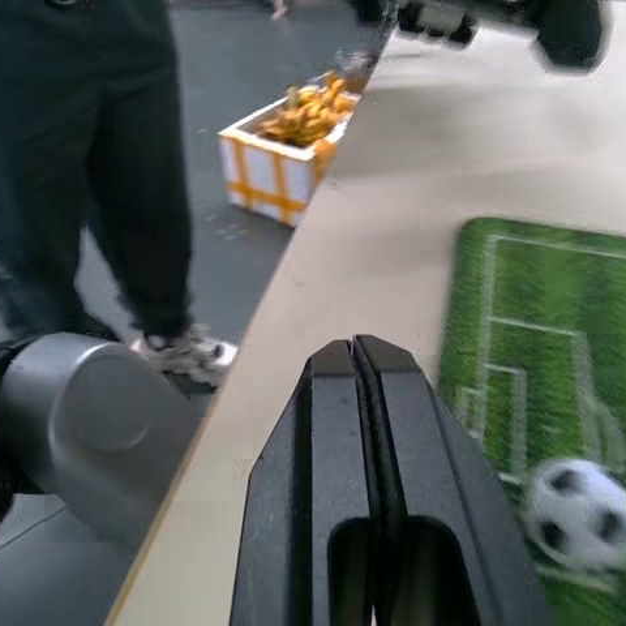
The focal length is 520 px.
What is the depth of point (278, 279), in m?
0.192
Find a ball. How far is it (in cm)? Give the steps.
Location: (587, 522)
Edge pixels: (586, 461), (586, 570)
Apparent span = 570 - 461 = 109 px
Real span ~ 2.5 cm
Depth = focal length * real span / apparent span = 520 * 2.5 / 109 = 11.9 cm
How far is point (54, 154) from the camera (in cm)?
59.1
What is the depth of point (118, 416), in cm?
32.7
